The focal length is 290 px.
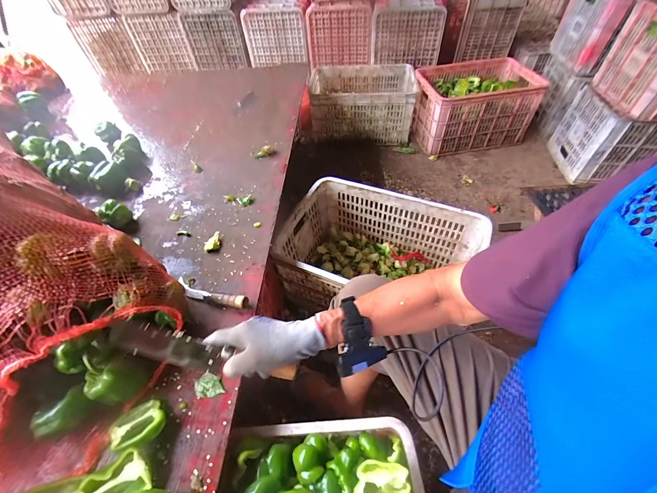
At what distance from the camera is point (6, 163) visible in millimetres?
554

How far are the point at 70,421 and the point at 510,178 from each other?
1.568 m

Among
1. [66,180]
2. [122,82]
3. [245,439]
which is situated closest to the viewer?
[245,439]

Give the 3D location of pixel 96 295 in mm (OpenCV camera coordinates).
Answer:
(-374, 78, 470)

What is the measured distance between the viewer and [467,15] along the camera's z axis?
1460 mm

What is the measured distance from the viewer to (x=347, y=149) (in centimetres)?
149.8

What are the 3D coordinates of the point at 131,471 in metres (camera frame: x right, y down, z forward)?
(-0.282, 0.322, 0.415)

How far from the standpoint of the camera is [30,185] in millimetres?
522

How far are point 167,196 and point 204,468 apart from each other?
68.2 centimetres

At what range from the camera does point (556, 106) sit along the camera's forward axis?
1.345 meters

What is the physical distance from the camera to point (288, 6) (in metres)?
1.502

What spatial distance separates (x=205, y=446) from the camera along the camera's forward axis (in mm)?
449

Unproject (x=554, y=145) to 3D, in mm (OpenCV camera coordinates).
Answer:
(1046, -466, 1350)

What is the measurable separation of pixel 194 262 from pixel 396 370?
0.500 metres

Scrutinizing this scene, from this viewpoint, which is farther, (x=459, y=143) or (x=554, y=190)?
(x=459, y=143)

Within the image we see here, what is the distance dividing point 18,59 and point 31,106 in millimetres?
354

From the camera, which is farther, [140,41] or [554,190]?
[140,41]

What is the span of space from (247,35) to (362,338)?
1853 millimetres

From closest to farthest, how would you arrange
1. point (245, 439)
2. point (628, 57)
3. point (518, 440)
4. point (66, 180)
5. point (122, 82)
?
point (518, 440), point (245, 439), point (66, 180), point (628, 57), point (122, 82)

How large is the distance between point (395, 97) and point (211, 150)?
2.696ft

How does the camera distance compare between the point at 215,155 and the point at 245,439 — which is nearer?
the point at 245,439

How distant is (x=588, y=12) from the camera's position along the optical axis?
46.87 inches

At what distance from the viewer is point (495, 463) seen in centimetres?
27.5
